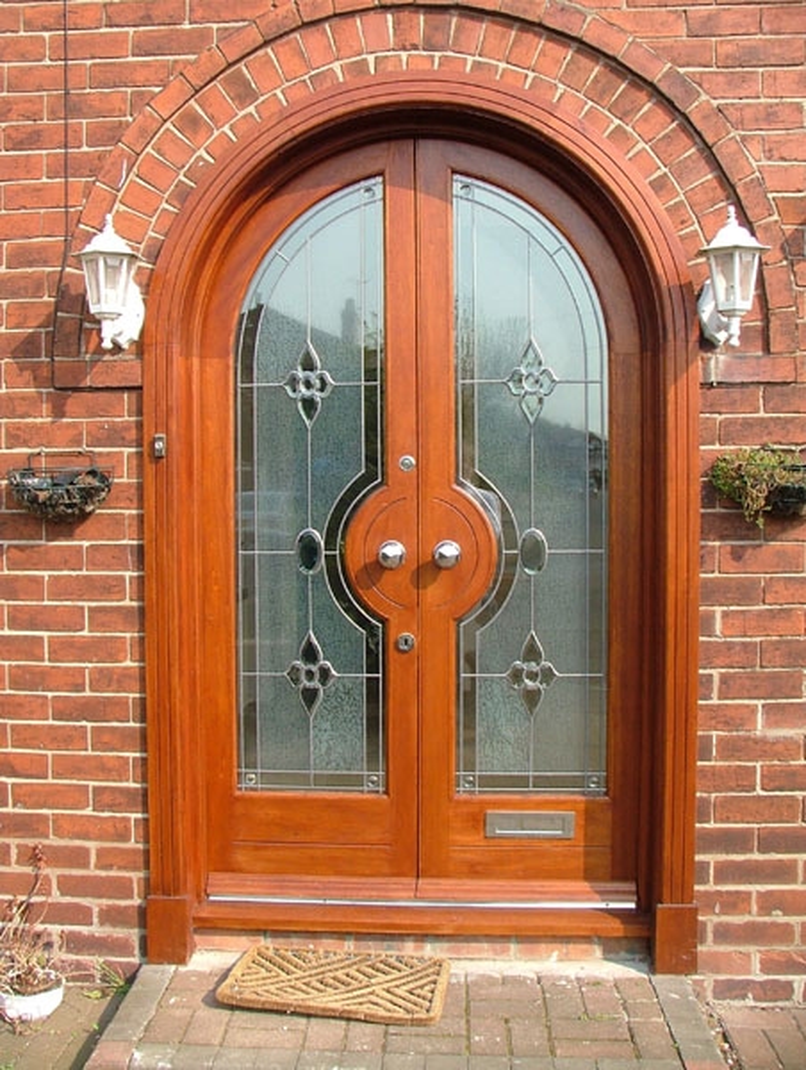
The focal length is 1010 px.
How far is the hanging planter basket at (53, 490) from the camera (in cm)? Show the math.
Endpoints: (7, 485), (113, 485)
Actual size ≈ 35.8 cm
Size in pixels = 113 − 7 = 106 px
Distance = focal length × actual size / size in pixels = 1010 × 35.8 / 106 = 341.1 cm
